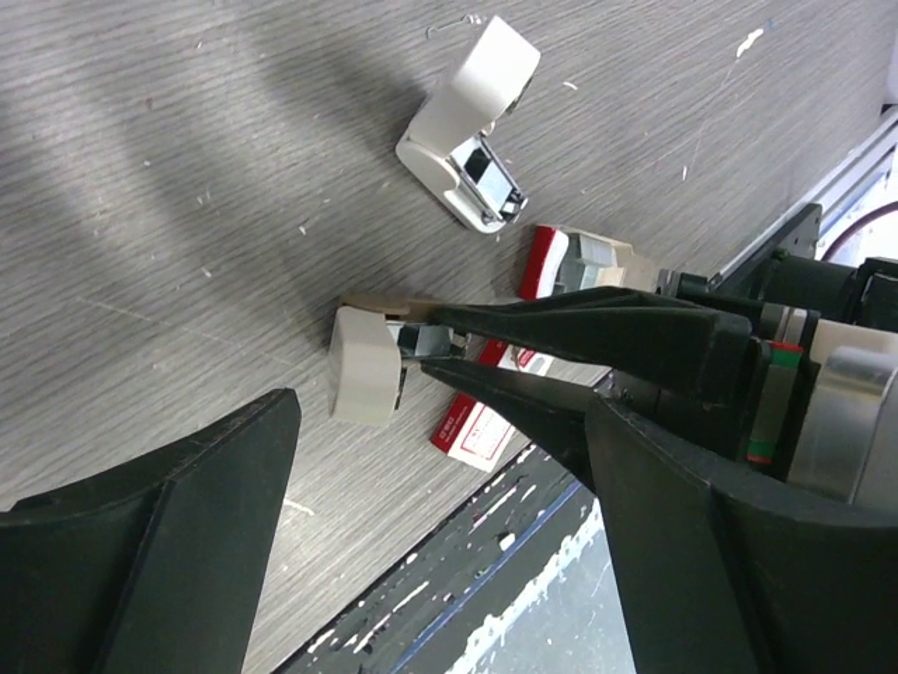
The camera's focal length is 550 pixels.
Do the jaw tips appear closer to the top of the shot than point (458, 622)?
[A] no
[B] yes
[B]
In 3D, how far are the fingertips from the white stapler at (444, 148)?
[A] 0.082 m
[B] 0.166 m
[A]
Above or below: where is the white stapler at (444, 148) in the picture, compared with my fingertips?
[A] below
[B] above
[B]
